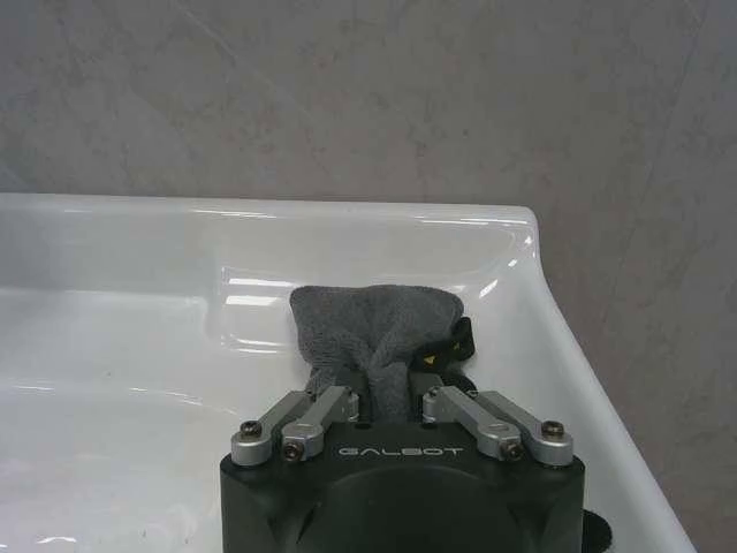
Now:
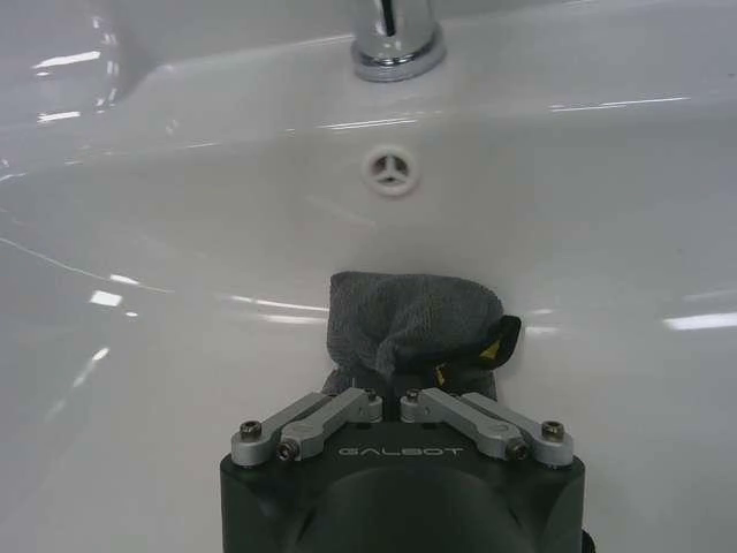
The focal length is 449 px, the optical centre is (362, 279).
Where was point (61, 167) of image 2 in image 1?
out of view
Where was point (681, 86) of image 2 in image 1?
[79, 376]
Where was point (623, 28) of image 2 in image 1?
[93, 322]
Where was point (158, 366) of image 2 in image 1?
out of view
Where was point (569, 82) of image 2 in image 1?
[20, 361]
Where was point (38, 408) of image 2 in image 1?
out of view
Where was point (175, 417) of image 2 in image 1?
out of view
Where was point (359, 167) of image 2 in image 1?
out of view
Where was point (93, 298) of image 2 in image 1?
out of view
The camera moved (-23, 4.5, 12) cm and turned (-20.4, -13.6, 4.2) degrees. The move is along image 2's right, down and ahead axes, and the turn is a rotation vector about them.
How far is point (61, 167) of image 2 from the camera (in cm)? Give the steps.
In image 1: out of view, so can't triangulate
Depth by eye ≈ 25.9 cm
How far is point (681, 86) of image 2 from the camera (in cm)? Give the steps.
In image 1: (79, 376)
Lens distortion: small
Without the rotation = (79, 376) rotated by (20.4, 13.6, -4.2) degrees = (216, 226)
Parallax in x = 216 - 681 = -465 px
Pixels from centre = 216 - 362 = -146 px
Depth = (focal length * move right - pixels from centre * move ahead) / parallax = (449 * (-23) - (-146) * 12) / (-465) = (-10327 - (-1752)) / (-465) = -8575 / (-465) = 18.4 cm
